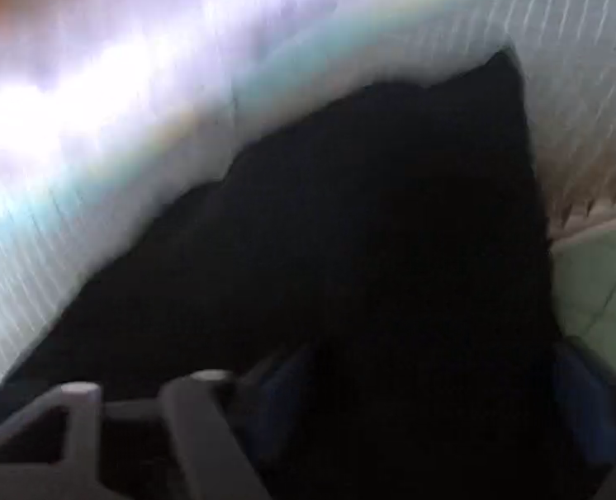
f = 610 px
In the comparison between the point at (452, 135) and the point at (382, 422), the closer to the camera is the point at (382, 422).
Relative to the camera, the point at (420, 109) sits at a depth of 20.2 centimetres.
The estimated depth of the point at (367, 152) from the camera is 19.3 centimetres.
The point at (338, 255) lies at a distance from the point at (191, 40) of about 64.6 centimetres.
The camera is separated from the point at (338, 255) by 16.7 centimetres.
Taking depth into account, the point at (382, 422) and the point at (452, 135) are 9.6 centimetres apart.
